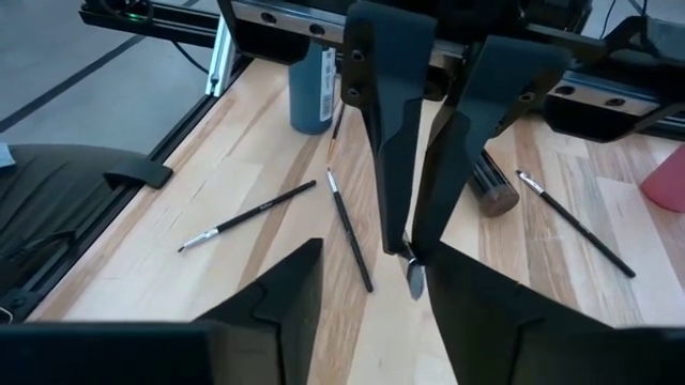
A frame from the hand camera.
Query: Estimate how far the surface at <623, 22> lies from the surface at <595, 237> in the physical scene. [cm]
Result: 26.9
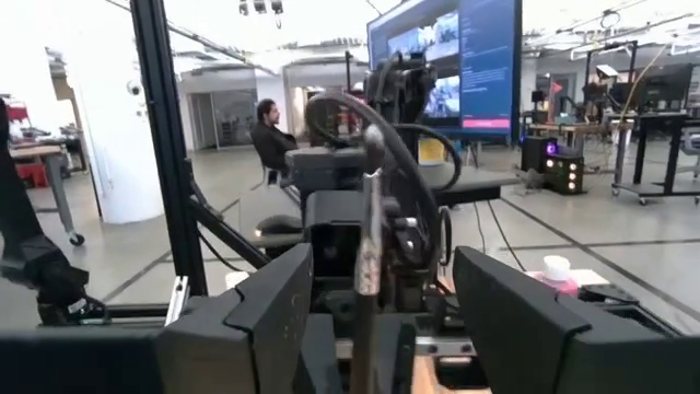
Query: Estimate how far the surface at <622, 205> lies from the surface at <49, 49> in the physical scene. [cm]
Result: 700.9
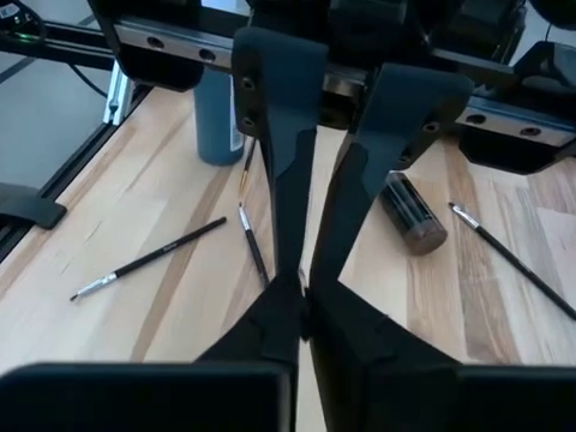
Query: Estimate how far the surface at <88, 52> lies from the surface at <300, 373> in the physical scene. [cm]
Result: 48.9
